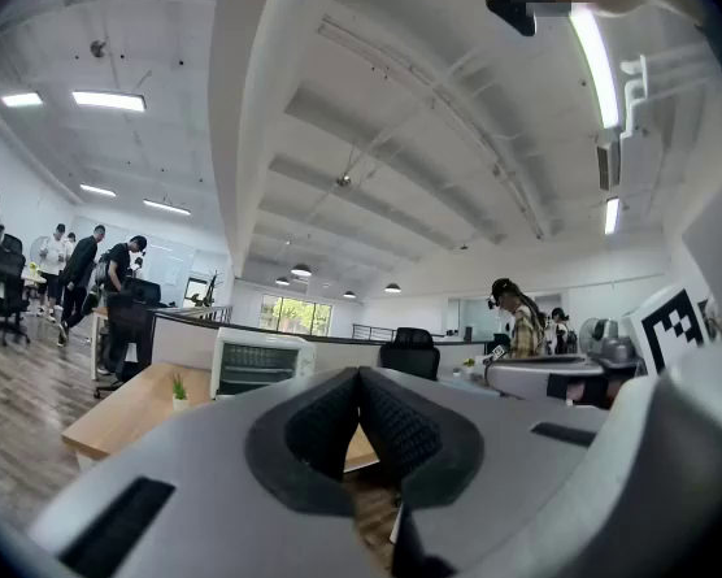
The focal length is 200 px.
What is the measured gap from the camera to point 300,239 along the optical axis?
18.290ft

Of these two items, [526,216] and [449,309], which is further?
[449,309]

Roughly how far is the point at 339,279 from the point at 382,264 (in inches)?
61.31

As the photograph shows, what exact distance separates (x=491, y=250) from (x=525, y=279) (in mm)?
1236

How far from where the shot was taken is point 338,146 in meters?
2.603

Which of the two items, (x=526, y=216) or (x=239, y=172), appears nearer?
(x=239, y=172)

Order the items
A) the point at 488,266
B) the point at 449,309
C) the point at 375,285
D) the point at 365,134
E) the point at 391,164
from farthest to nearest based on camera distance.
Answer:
1. the point at 375,285
2. the point at 449,309
3. the point at 488,266
4. the point at 391,164
5. the point at 365,134

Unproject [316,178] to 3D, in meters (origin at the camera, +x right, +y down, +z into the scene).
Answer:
(-0.871, -2.156, 3.409)

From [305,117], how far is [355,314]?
5.155m

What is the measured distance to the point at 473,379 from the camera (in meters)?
1.406

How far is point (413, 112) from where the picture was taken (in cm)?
180.8

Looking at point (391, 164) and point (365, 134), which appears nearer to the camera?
point (365, 134)

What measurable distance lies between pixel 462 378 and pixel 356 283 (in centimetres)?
517.3

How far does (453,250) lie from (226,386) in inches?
243.15

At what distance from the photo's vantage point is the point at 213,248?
445.7 cm

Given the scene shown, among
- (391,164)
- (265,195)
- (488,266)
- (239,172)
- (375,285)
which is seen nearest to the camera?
(239,172)

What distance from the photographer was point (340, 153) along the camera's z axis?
9.097ft

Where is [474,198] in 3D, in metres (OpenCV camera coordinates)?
(2.265, -1.759, 3.326)

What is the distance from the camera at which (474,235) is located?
4753 mm

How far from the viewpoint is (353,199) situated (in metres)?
3.867

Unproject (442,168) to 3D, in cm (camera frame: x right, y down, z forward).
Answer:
(137.9, -199.7, 279.2)

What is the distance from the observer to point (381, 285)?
21.337 ft

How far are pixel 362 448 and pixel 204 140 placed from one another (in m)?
4.406
